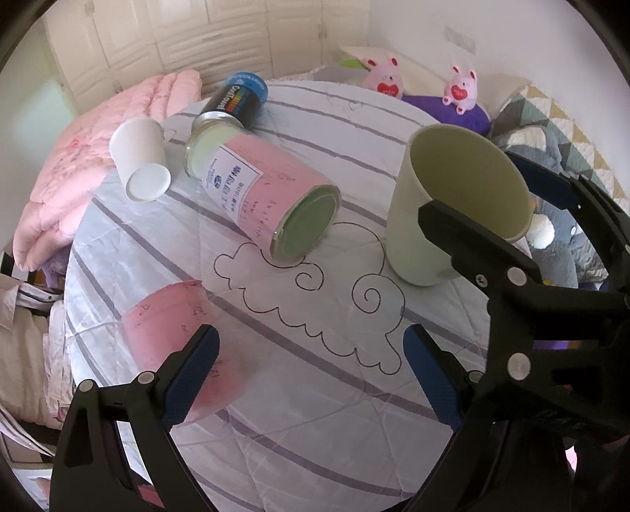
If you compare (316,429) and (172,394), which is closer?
(172,394)

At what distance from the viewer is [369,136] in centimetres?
25.2

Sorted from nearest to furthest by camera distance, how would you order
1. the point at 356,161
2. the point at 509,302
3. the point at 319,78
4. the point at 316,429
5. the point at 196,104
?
the point at 509,302, the point at 316,429, the point at 356,161, the point at 196,104, the point at 319,78

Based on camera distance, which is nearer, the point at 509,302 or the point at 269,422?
the point at 509,302

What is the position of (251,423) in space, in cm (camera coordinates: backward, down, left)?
(-13.1, 10.8, 3.9)

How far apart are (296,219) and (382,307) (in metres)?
0.087

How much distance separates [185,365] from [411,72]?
1.418 metres

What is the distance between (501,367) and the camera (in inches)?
1.63

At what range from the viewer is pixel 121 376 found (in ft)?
0.444

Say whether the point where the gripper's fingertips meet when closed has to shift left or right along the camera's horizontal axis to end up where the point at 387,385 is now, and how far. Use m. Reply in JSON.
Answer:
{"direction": "right", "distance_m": 0.053}

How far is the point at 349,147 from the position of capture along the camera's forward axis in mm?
242

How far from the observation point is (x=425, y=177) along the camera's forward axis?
0.465 ft

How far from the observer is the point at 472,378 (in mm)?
64

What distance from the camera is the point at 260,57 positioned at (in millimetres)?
1281

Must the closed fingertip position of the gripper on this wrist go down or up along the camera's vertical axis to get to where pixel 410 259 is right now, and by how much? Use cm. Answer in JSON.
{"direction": "up", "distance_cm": 3.5}

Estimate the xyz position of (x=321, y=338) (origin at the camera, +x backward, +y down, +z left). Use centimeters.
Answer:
(-15.8, 5.3, -0.8)

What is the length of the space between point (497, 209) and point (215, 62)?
1903 mm

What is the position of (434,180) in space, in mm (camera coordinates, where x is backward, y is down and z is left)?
(-145, -54, -86)

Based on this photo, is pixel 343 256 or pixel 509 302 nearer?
pixel 509 302

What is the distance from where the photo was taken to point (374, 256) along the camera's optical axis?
18.4 centimetres

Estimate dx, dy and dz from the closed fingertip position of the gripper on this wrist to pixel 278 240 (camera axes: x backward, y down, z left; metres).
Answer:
(-0.012, -0.046, 0.018)

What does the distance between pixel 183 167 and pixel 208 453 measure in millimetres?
276

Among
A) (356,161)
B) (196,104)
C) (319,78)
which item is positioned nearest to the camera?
(356,161)

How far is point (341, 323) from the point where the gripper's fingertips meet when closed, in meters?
0.040

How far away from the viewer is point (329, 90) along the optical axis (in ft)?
1.007

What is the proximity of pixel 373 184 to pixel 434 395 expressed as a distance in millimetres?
189

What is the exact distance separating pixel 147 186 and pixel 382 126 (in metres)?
0.280
